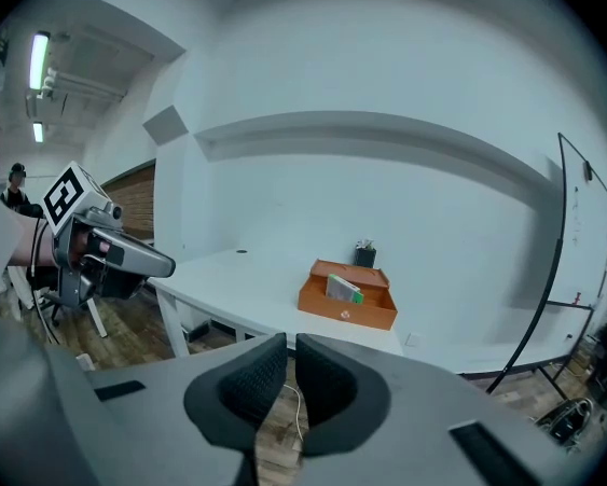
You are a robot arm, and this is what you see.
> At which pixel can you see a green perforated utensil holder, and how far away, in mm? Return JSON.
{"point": null, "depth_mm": null}
> Distance, the black pen holder at (364,254) to point (361,309)? I need it in mm. No need to be exact. Return JSON.
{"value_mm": 484}
> Where in the image can you see an orange box? Return JSON.
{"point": [348, 314]}
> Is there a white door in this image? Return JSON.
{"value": false}
